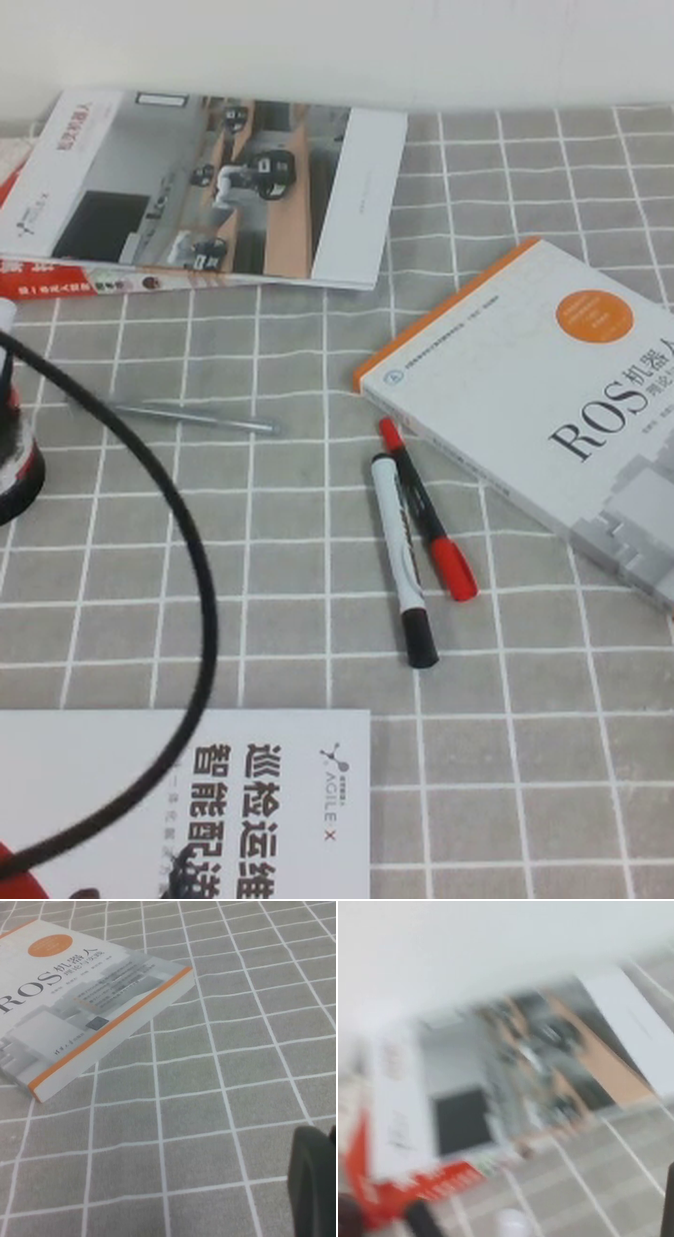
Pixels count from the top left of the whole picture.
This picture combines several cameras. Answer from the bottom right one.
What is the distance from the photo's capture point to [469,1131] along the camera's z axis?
0.518 meters

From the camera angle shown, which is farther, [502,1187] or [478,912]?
[478,912]

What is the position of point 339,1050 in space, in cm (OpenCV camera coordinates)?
(-17.4, -1.9, 62.1)

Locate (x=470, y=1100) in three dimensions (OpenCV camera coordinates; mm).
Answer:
(-34, 29, 551)

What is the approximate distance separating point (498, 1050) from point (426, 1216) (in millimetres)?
313

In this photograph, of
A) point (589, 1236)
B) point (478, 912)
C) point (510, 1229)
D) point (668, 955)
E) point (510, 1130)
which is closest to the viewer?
point (510, 1229)

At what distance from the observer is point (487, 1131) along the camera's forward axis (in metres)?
0.516

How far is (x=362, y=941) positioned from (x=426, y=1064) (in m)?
0.134

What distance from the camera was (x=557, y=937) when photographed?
0.632 meters

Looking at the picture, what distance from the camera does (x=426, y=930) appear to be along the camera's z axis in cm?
57.3

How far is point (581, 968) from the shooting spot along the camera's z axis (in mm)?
671

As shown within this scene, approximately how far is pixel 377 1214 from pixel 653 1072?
0.274 metres

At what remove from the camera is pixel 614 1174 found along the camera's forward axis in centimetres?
48.3

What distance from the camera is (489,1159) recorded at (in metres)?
0.494

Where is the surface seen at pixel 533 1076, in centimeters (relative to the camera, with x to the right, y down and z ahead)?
(2.6, 0.8, 56.7)

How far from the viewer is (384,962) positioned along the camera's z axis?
57.8 cm

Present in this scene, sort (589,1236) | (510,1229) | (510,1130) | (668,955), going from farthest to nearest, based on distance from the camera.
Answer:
(668,955) > (510,1130) > (589,1236) > (510,1229)

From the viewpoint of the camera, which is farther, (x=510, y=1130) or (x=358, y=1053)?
(x=358, y=1053)

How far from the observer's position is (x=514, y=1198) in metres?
0.481

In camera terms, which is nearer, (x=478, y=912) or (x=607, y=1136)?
(x=607, y=1136)

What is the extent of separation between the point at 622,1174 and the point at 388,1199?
0.633ft

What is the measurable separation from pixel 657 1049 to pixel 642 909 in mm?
176

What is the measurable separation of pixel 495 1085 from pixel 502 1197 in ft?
0.397
